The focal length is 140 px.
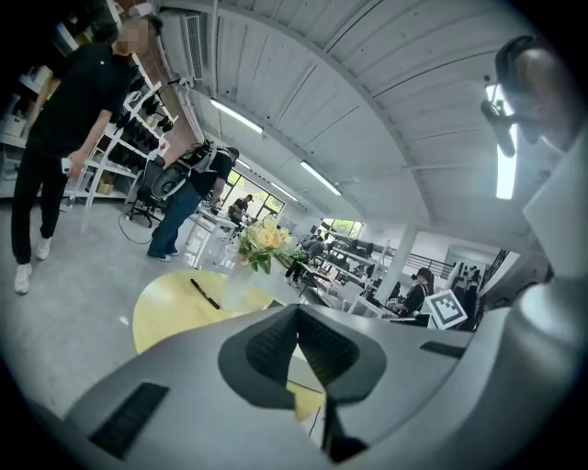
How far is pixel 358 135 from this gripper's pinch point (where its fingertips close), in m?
2.437

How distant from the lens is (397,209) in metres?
2.791

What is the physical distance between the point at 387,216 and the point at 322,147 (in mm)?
2460

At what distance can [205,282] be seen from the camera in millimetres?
445

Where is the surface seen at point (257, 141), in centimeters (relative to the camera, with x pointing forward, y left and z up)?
(314.5, 93.4, 245.0)

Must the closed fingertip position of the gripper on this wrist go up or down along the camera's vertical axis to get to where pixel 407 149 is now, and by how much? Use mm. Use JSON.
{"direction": "up", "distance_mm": 1244}

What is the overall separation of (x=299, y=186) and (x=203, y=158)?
147.74 inches

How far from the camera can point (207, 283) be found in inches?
17.65

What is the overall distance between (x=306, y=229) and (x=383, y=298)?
3.286 metres

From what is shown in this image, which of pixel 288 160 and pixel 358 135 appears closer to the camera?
pixel 358 135

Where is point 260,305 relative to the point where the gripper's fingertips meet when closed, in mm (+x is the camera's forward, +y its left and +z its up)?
(417, 144, -235)

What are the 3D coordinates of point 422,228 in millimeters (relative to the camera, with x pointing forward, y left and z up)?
(2350, -2777, 159)

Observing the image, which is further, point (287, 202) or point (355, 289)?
point (287, 202)

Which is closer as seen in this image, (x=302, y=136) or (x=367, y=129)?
(x=367, y=129)

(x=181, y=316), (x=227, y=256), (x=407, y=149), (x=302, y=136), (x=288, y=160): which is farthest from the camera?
(x=288, y=160)

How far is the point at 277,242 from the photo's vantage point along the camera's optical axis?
1.078 feet

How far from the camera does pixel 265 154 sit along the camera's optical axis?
362.8 centimetres

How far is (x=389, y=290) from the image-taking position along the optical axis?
2332 mm

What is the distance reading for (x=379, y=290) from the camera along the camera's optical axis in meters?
2.446

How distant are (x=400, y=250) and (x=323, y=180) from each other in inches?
86.58

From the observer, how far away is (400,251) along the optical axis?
246.4cm

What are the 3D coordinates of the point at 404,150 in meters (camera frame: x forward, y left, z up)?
(1.377, -1.487, 1.147)

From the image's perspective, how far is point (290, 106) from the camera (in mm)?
1759

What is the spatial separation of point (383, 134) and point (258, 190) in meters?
3.856

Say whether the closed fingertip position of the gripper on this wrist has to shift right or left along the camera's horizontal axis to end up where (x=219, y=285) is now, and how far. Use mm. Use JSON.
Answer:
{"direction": "left", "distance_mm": 300}

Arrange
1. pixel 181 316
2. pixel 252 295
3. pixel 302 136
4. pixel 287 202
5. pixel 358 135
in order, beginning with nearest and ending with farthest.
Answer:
1. pixel 181 316
2. pixel 252 295
3. pixel 358 135
4. pixel 302 136
5. pixel 287 202

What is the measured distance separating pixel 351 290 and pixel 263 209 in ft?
11.621
